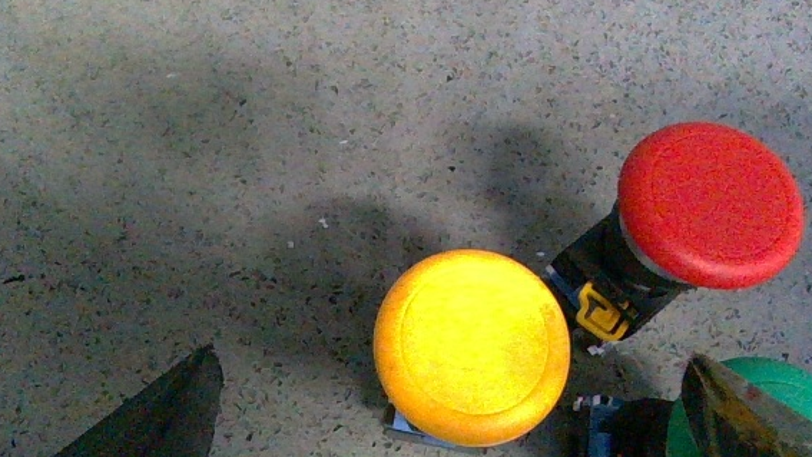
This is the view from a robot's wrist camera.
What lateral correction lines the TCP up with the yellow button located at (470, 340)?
right by 5 mm
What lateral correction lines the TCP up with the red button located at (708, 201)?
right by 54 mm
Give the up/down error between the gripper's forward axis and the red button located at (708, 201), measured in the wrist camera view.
up by 20 mm
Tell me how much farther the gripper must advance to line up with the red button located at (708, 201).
26 mm
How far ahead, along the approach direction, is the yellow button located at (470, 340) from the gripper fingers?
5 mm
